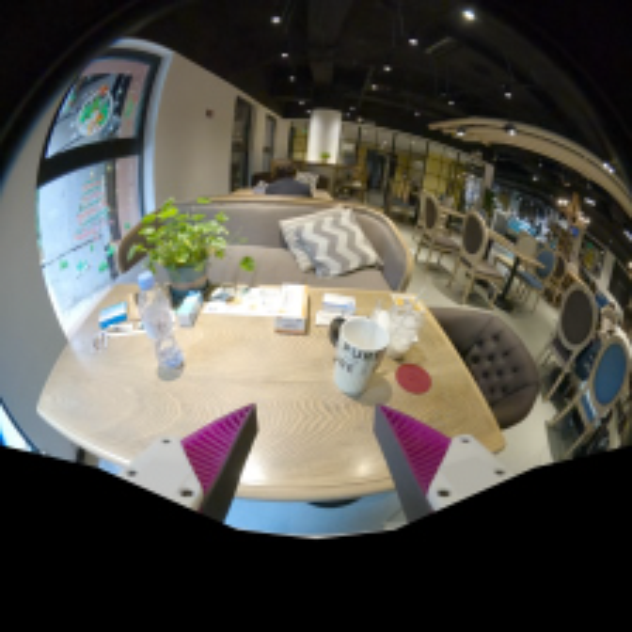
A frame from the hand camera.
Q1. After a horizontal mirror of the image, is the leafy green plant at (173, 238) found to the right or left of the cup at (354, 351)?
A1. Right.

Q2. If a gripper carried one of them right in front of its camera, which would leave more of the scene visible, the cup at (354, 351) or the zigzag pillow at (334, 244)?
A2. The cup.

